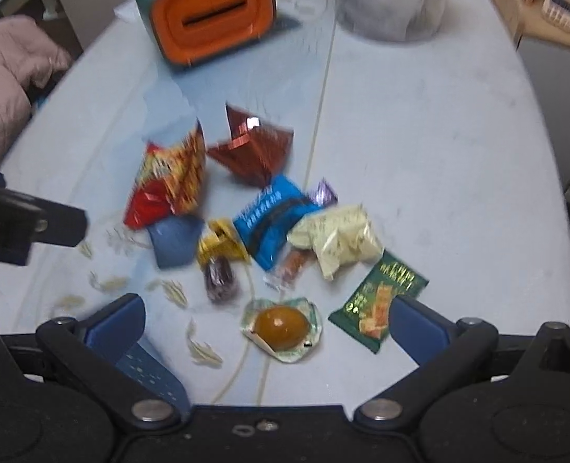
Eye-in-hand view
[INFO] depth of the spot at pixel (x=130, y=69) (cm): 57.2
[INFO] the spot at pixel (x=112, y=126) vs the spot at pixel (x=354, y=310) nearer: spot at pixel (x=354, y=310)
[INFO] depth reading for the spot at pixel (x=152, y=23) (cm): 45.7
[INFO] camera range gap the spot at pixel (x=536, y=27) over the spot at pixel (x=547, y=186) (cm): 12.6
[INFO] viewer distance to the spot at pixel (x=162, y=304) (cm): 36.6
